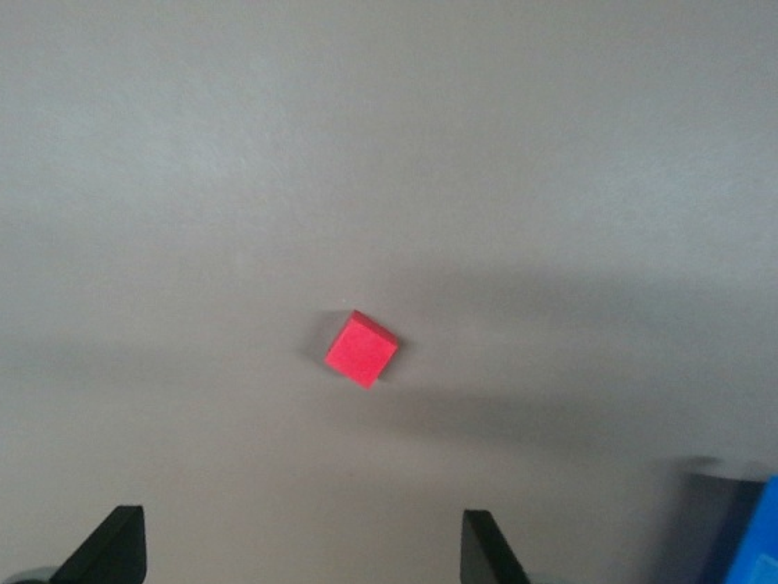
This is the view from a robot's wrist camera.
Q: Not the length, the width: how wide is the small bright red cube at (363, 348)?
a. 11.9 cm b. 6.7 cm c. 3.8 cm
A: c.
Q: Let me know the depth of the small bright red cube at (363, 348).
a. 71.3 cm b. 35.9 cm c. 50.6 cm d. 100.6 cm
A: b.
